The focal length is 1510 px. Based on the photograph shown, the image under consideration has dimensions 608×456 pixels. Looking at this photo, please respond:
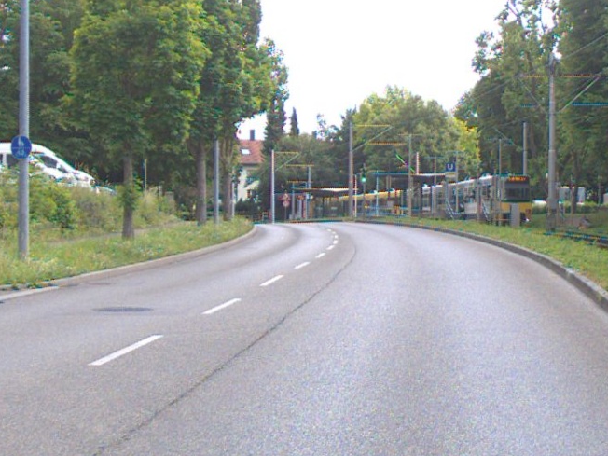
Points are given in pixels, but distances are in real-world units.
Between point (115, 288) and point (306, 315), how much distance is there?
7486 millimetres

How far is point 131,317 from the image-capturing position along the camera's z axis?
19382 millimetres

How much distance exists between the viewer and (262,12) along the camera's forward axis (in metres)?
65.1

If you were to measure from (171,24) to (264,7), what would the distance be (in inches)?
1190

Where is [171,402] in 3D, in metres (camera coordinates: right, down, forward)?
(-0.98, 1.23, 11.27)

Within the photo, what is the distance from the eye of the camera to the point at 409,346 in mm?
15370

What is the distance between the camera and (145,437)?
9.64 m

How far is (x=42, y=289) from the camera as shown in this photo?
81.1 ft

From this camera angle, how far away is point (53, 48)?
263ft

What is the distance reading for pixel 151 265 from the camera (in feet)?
108

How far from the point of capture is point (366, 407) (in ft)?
35.9

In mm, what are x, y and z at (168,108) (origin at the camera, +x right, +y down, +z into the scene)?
(-3272, -2768, 36738)

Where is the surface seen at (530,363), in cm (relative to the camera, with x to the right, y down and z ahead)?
(210, 119, 1387)

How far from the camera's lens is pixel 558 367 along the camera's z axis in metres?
13.4
